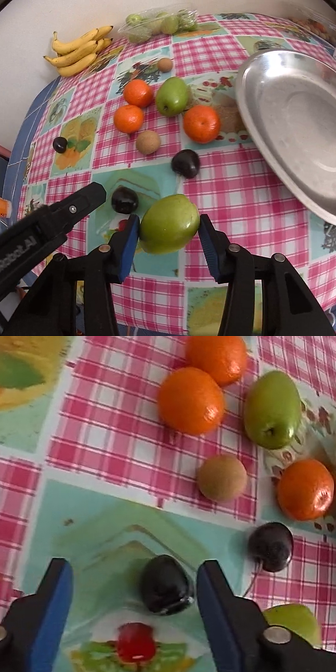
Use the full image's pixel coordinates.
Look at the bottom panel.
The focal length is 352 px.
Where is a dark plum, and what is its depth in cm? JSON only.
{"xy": [167, 585], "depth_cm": 14.5}
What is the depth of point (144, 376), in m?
0.20
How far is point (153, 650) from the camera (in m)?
0.15
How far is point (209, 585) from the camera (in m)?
0.10
